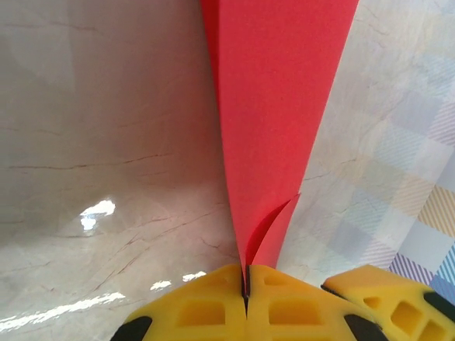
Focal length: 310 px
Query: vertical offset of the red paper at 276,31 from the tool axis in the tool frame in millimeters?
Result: 68mm up
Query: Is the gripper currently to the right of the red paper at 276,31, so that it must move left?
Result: nope
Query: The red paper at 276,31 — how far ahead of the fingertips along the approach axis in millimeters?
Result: 51mm
